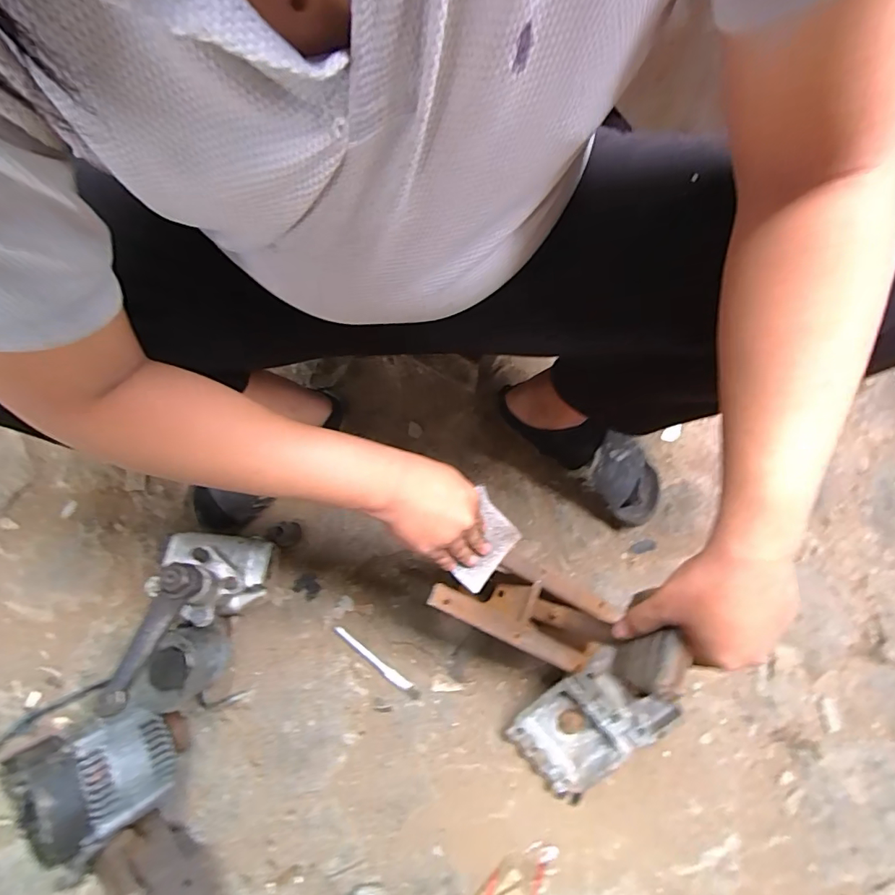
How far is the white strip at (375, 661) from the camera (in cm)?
71.9
